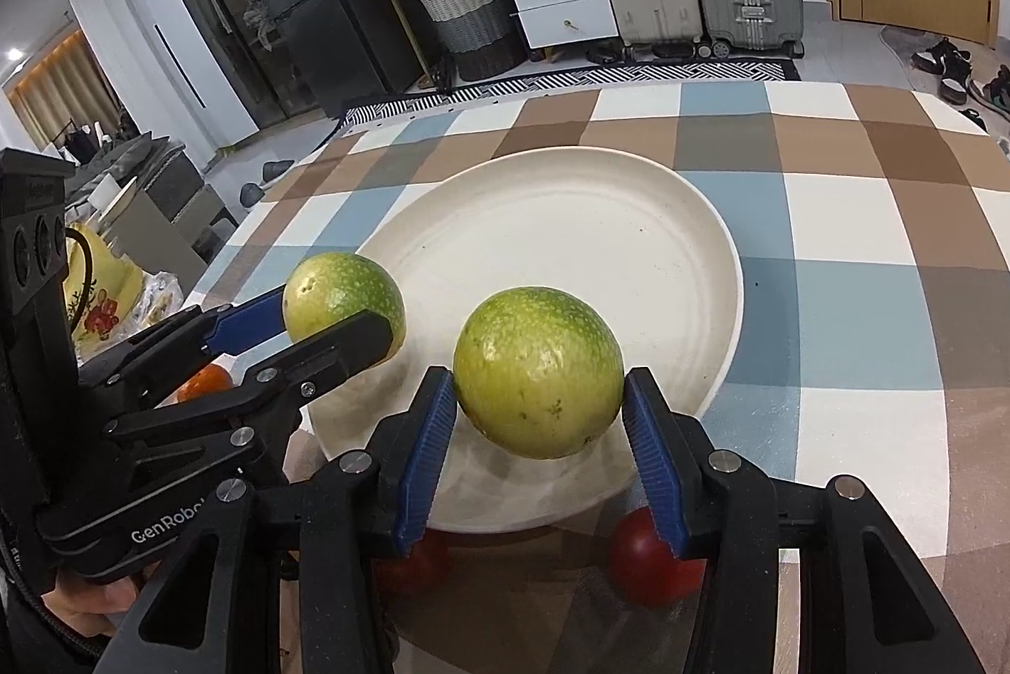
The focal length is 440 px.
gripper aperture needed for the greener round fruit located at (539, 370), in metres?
0.048 metres

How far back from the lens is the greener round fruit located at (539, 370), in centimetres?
10.9 centimetres

